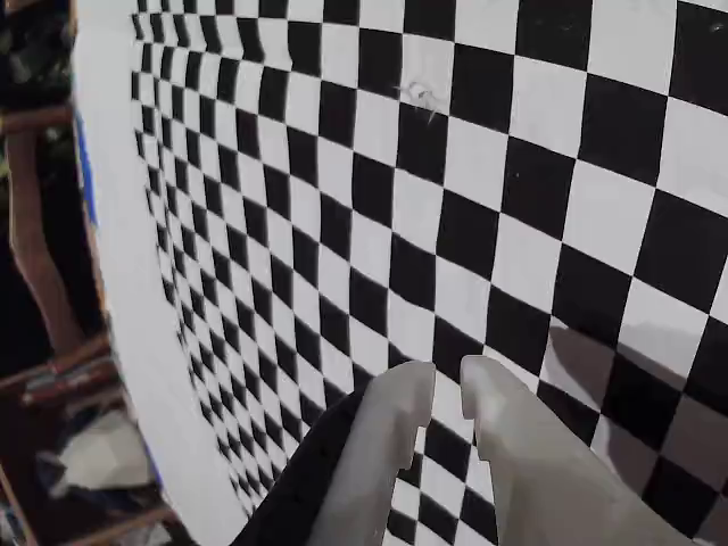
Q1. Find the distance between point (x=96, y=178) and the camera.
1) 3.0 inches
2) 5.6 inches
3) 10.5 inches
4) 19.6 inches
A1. 4

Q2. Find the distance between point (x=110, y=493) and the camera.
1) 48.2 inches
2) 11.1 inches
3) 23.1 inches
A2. 1

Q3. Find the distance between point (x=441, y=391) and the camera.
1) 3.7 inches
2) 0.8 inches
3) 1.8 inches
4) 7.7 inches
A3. 4

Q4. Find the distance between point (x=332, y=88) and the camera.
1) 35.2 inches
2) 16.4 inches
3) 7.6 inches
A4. 3

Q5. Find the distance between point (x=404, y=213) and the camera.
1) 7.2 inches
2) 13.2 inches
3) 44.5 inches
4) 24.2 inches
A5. 1

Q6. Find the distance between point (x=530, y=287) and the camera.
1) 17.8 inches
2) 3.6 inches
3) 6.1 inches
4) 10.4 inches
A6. 3

